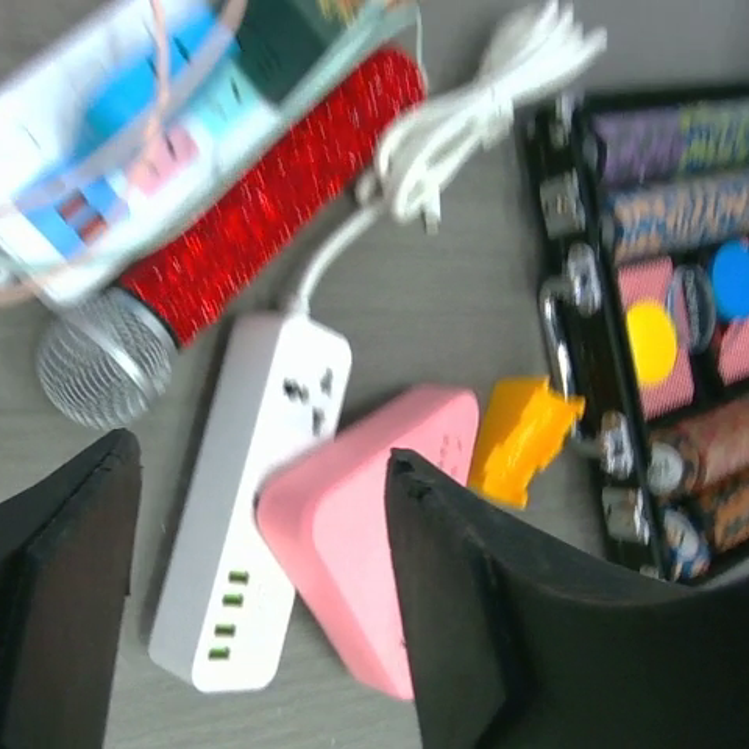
### Answer left or right: which side of the pink adapter at <320, 498> is the hand on in the photo?
left

### Is the white power strip at <275, 412> located at a straight-line distance greater than 23 centimeters from the gripper's fingertips? (yes/no)
no

